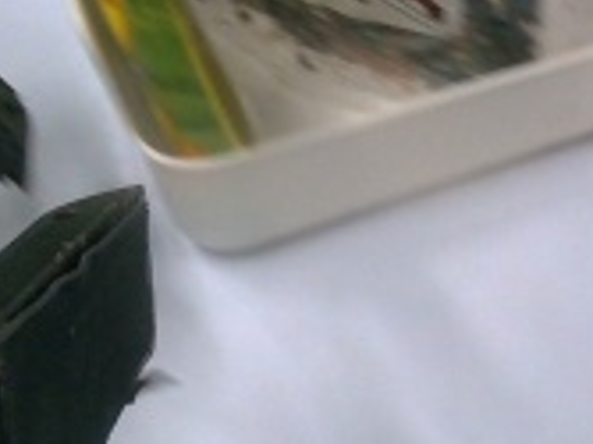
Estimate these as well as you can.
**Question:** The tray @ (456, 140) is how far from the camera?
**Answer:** 250 millimetres

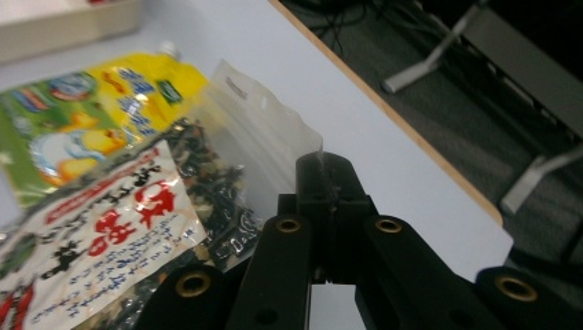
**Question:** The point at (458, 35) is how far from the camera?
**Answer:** 1457 millimetres

